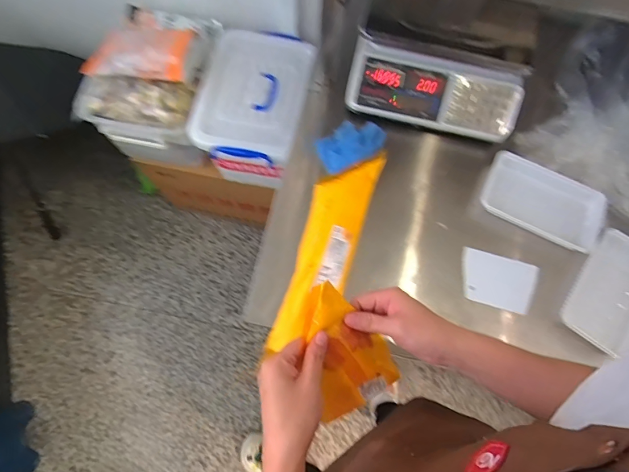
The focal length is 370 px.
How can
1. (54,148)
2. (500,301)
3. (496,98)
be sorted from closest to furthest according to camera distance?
(500,301) < (496,98) < (54,148)

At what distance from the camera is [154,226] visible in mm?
1520

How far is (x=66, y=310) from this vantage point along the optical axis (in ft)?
4.597

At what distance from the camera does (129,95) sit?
0.947 m

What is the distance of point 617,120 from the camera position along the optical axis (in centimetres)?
69.5

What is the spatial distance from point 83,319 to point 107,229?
37.3 cm

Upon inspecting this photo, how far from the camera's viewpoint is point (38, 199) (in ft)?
4.910

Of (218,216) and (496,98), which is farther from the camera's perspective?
(218,216)

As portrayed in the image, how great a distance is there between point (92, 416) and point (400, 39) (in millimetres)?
1512

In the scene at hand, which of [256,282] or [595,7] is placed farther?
[256,282]

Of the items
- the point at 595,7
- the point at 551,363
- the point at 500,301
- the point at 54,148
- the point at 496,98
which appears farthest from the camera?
the point at 54,148

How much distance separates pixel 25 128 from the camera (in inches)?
40.90

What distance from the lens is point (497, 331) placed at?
0.640m

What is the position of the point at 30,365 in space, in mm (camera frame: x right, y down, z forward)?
(-1047, 477, 1350)

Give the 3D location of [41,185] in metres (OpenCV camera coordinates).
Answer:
(-1.117, -0.206, 1.501)

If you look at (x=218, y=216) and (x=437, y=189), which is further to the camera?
(x=218, y=216)

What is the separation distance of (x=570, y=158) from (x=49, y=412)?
1.732 m

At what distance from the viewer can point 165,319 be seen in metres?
1.403

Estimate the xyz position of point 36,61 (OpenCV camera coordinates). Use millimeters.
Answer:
(-958, -603, 1264)

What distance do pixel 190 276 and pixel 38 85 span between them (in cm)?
87.2

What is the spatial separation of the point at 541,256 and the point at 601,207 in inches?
5.62

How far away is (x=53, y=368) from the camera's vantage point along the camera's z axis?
1.346 m

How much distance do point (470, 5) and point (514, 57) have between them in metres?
0.309
